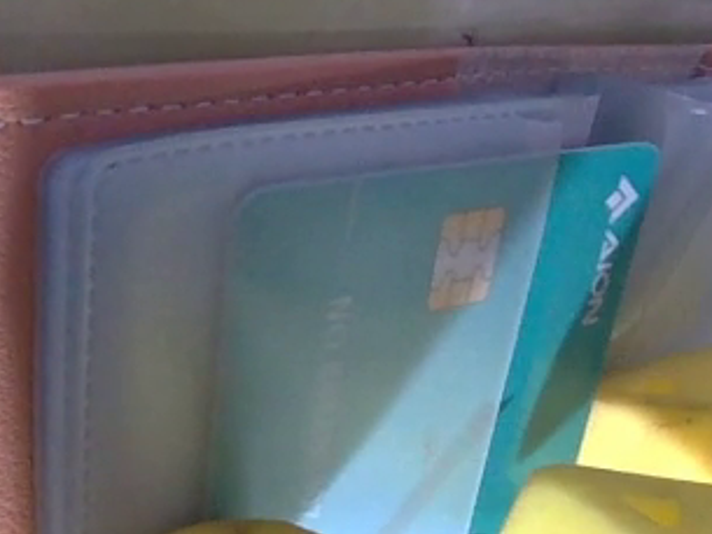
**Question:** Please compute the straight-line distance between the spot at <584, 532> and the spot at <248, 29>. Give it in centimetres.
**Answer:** about 6.3 cm

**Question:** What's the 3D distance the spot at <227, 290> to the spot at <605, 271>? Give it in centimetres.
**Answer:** about 5.3 cm

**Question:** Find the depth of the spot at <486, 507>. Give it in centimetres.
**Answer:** about 12.1 cm

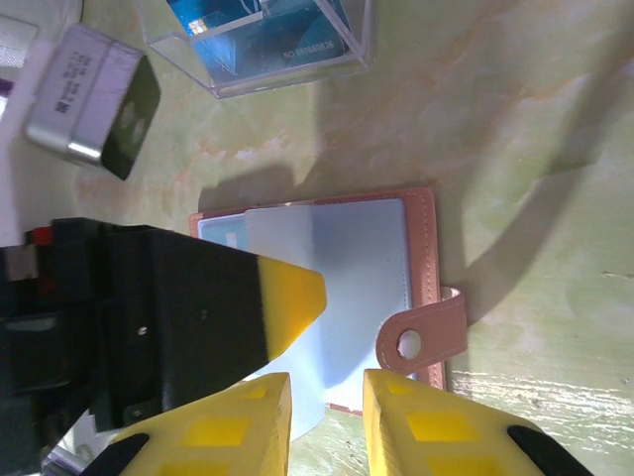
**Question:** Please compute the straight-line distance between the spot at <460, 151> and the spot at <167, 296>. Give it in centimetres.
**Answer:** about 11.8 cm

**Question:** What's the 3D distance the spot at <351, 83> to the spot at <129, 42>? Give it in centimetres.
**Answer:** about 20.0 cm

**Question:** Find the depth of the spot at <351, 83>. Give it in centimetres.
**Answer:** about 17.5 cm

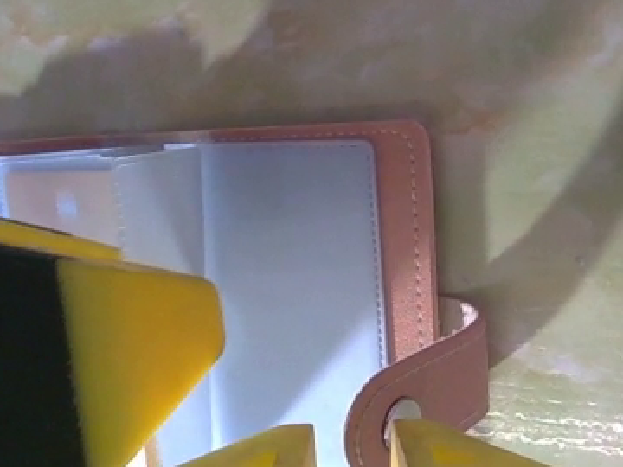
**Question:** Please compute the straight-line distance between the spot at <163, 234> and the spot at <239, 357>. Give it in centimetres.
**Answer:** about 3.8 cm

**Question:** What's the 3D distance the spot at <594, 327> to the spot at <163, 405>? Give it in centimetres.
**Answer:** about 8.8 cm

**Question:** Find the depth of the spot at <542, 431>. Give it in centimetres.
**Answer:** about 15.1 cm

